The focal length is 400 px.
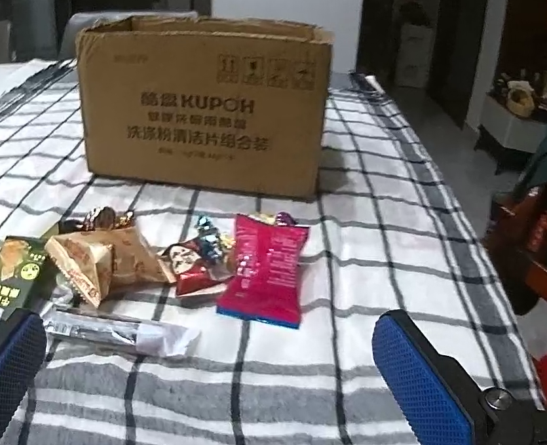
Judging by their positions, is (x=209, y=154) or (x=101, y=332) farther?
(x=209, y=154)

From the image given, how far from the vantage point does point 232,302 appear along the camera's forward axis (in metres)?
0.266

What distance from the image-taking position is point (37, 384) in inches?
7.71

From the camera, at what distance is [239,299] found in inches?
10.46

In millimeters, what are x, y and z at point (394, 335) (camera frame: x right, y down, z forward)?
(34, 31, 106)

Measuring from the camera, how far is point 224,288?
275mm

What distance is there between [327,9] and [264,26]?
3.841ft

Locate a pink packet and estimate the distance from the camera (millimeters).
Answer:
[266,269], 270 millimeters

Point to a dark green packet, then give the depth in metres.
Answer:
(14, 282), 0.236 metres

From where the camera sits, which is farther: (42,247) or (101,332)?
(42,247)

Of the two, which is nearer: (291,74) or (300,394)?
(300,394)

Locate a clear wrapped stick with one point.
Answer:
[125,331]

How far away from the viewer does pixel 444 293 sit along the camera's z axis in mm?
304

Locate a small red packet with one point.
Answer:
(194, 265)

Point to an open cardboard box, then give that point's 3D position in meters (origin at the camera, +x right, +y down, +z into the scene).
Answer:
(207,105), at (-0.056, -0.101, 0.336)

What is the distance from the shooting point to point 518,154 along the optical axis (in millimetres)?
2165

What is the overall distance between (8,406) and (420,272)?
0.308m

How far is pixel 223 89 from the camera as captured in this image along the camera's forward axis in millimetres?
328

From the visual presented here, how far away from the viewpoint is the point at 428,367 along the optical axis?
3.44 inches

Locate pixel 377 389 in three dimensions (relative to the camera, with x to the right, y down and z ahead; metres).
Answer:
(0.066, 0.102, 0.229)

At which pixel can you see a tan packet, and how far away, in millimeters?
(105, 259), 250 millimeters

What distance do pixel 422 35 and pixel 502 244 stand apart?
10.854ft

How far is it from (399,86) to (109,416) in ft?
12.317
